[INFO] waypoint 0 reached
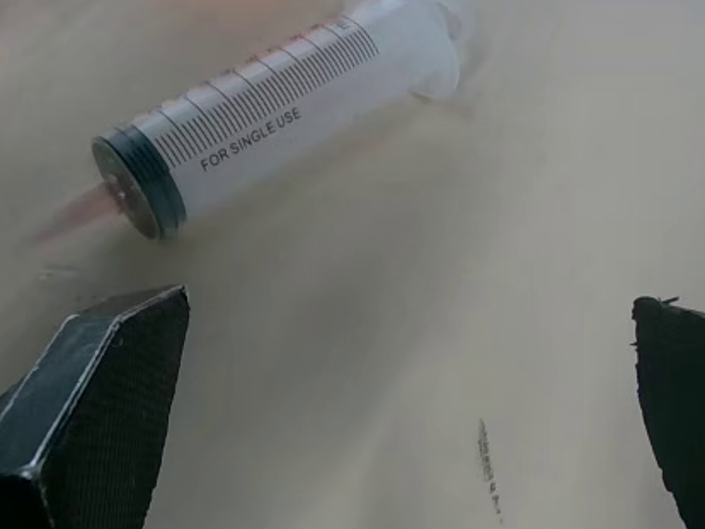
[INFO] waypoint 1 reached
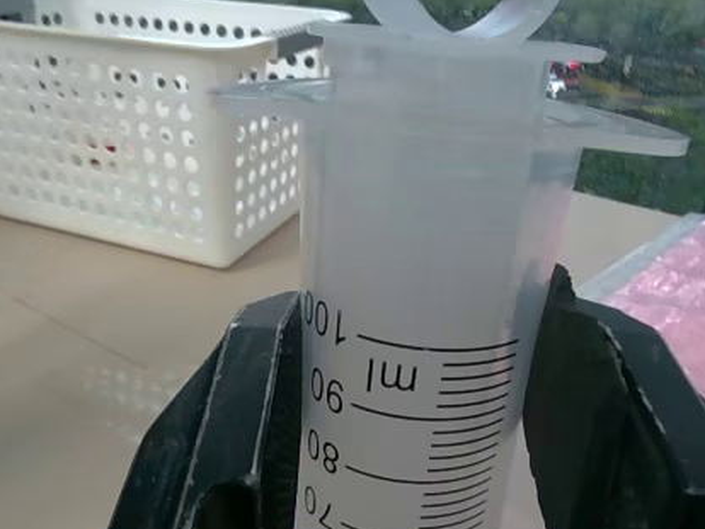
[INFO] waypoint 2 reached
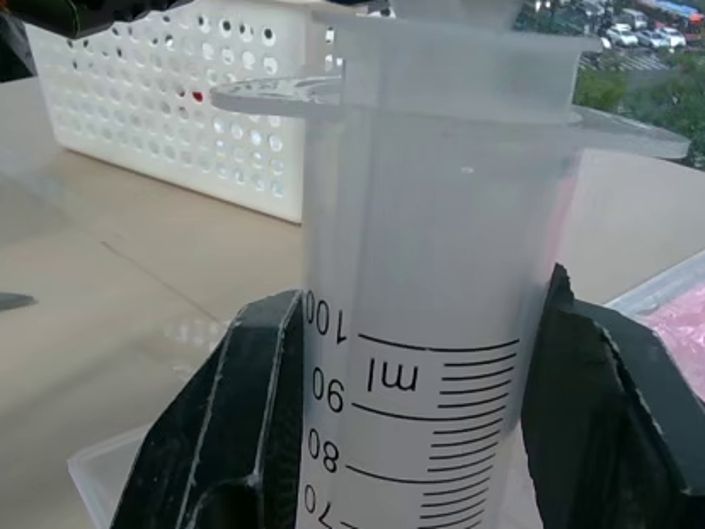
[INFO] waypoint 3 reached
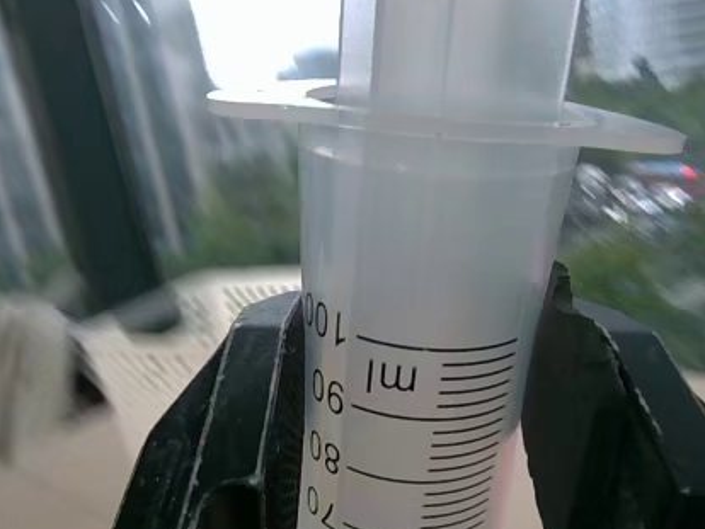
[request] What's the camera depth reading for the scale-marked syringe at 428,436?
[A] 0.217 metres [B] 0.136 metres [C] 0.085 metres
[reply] C
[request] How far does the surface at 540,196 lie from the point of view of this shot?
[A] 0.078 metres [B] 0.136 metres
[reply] A
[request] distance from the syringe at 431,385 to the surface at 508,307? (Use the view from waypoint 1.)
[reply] 0.014 metres
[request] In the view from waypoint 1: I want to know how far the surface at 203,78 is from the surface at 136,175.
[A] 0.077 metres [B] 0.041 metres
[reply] A
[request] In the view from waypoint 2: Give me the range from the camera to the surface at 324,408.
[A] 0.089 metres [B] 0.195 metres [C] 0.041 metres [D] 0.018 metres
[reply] A
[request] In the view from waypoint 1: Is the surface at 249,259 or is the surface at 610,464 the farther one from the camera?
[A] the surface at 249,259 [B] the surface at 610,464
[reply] A
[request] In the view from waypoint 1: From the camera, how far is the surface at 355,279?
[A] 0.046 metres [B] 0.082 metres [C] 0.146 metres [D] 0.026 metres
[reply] B
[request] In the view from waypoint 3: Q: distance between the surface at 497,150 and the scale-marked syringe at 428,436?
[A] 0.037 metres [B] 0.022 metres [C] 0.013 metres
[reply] A
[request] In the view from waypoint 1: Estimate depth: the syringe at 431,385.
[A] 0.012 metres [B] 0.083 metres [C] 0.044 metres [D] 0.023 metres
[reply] B
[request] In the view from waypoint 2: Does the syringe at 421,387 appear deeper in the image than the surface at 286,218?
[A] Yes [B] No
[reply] B
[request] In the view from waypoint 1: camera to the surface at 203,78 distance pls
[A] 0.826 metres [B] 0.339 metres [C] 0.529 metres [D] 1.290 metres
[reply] B
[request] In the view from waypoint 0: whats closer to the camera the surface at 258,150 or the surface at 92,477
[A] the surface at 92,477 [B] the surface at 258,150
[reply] A
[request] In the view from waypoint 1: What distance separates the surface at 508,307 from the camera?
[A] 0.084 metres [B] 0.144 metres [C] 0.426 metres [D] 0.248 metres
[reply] A
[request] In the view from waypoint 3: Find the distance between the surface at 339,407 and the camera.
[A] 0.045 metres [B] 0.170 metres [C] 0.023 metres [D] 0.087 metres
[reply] D
